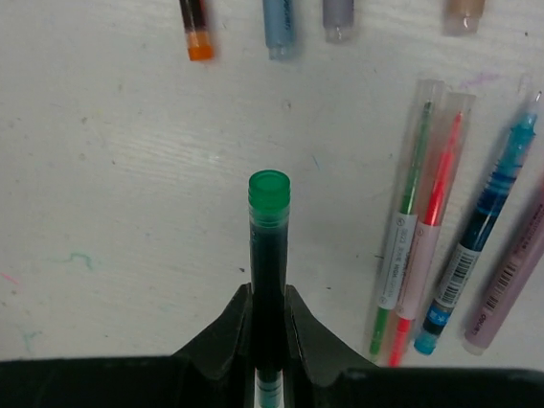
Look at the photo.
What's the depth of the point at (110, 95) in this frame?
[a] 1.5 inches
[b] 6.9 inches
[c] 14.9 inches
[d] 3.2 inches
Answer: [b] 6.9 inches
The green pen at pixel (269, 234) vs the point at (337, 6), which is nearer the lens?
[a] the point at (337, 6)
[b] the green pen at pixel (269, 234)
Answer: [b] the green pen at pixel (269, 234)
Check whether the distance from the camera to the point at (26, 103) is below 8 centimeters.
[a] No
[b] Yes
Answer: [a] No
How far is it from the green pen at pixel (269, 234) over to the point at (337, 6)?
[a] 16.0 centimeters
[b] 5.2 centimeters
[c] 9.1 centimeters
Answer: [c] 9.1 centimeters
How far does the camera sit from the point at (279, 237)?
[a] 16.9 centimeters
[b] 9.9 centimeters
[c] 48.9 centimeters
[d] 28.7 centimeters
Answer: [b] 9.9 centimeters
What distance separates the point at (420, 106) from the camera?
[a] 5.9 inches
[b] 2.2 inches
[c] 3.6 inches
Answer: [a] 5.9 inches
